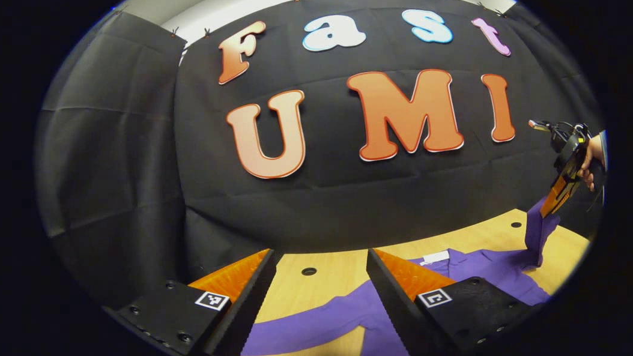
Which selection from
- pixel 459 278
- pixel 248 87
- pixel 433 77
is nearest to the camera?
pixel 459 278

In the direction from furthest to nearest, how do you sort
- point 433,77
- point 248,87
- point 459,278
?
point 248,87 > point 433,77 > point 459,278

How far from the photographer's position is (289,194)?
2.133ft

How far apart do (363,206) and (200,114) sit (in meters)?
0.756

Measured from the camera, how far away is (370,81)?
47.7 cm

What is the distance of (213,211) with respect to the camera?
745mm

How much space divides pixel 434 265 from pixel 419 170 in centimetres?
32.1

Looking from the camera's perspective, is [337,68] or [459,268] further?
[337,68]

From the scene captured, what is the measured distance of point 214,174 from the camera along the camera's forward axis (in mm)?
702

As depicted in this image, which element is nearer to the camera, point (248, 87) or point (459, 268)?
point (459, 268)

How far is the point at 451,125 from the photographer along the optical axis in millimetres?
449

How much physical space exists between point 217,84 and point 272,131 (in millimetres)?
346

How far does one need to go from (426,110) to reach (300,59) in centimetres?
43.0

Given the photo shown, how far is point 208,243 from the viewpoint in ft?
2.443

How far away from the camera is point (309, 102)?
0.544 meters

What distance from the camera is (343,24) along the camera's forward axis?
0.429 m

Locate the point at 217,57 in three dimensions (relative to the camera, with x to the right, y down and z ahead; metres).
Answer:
(-0.417, -0.562, 0.566)

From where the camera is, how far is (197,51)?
576 millimetres

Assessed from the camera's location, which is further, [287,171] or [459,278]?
[287,171]

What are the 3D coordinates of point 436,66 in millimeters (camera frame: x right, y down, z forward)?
(370, -379, 405)

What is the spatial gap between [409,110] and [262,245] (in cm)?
78.8

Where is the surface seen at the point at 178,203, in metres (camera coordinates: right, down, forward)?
(-0.608, 0.138, 0.680)

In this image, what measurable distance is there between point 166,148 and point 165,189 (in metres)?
0.196
